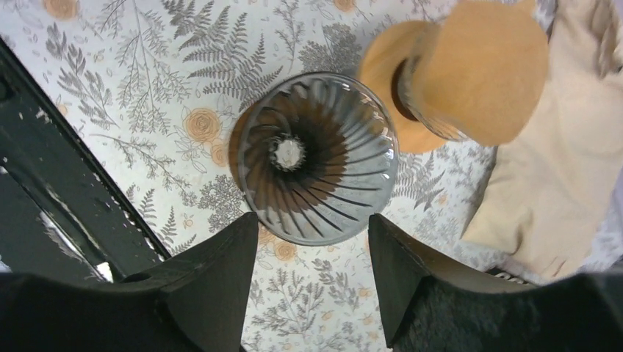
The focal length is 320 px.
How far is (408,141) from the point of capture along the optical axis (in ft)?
0.967

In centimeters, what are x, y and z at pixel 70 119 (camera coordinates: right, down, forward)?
(-25.4, -6.3, 32.7)

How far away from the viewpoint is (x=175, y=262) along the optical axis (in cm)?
8.7

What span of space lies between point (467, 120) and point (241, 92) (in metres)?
0.259

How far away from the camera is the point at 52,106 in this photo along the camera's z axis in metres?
0.321

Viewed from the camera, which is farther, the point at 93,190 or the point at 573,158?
the point at 573,158

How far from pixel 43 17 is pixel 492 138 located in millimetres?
424

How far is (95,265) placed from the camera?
0.349 metres

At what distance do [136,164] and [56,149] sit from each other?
75mm

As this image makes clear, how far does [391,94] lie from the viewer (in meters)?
0.282

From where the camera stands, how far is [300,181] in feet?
0.858

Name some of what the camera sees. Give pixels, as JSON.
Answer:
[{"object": "glass dripper", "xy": [316, 158]}]

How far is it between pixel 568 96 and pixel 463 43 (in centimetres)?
40.8

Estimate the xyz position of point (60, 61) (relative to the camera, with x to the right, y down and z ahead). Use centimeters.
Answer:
(-25.7, -12.0, 31.8)

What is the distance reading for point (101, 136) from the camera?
33.8 cm

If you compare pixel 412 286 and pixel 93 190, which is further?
pixel 93 190

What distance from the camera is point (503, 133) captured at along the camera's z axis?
0.229 meters

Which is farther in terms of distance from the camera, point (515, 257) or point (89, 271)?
point (515, 257)
